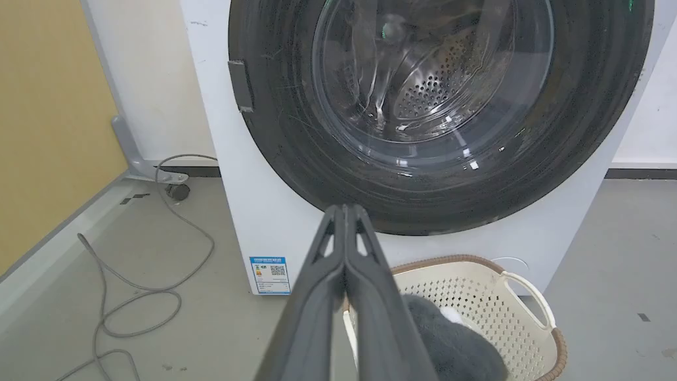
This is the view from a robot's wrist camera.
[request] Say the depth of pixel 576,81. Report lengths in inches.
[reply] 14.9 inches
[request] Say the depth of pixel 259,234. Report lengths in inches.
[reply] 22.9 inches
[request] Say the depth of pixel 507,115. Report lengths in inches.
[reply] 18.0 inches
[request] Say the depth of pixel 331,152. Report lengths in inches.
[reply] 18.6 inches
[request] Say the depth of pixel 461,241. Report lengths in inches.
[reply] 22.4 inches
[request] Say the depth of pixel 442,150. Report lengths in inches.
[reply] 19.9 inches
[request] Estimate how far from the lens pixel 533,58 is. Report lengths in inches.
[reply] 16.2 inches
